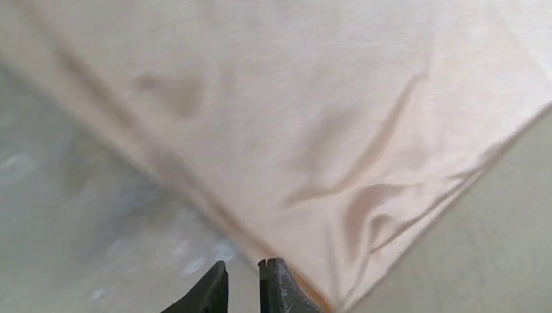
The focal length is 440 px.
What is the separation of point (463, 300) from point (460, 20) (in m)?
0.168

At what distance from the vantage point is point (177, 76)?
0.575 ft

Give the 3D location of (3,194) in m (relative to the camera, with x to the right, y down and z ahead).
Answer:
(-0.103, 0.014, 0.164)

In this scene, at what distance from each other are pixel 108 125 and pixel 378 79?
120mm

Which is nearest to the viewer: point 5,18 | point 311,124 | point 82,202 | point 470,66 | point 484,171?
point 5,18

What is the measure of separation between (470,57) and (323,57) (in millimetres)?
79

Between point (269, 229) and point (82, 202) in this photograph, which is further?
point (269, 229)

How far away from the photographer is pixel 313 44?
0.628 feet

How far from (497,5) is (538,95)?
0.059 m

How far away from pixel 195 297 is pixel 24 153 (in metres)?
0.100

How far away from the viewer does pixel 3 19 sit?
15.0 centimetres

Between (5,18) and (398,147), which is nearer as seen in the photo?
(5,18)

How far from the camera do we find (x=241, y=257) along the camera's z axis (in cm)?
20.7

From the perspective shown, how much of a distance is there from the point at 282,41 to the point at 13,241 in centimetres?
13.3

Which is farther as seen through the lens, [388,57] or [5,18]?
[388,57]

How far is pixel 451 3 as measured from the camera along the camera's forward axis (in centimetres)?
20.9

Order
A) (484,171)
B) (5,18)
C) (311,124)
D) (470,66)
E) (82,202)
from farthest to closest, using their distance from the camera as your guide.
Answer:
1. (484,171)
2. (470,66)
3. (311,124)
4. (82,202)
5. (5,18)

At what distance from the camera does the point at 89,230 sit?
0.179 metres

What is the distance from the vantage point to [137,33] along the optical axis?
0.166m

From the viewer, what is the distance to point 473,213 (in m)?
0.253

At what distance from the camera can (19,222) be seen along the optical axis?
168 mm

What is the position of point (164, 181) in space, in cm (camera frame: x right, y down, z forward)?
(-4.7, 1.1, 18.4)

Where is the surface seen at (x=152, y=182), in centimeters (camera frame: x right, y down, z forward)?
(-5.1, 1.1, 18.3)
